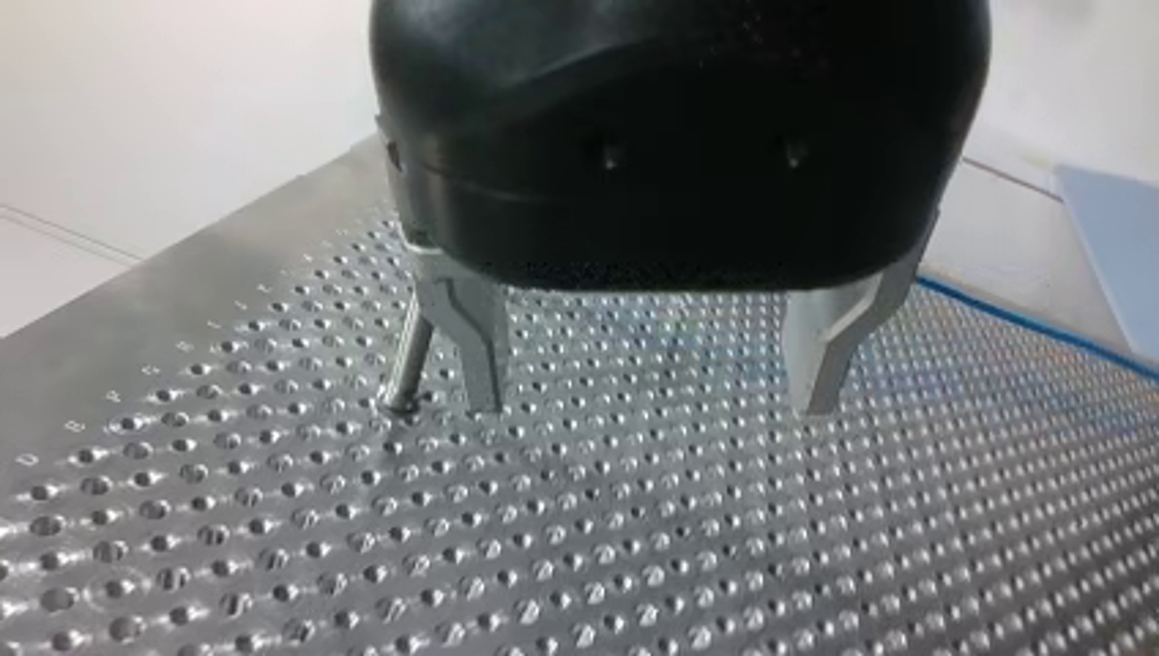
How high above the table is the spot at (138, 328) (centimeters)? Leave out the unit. 0.0
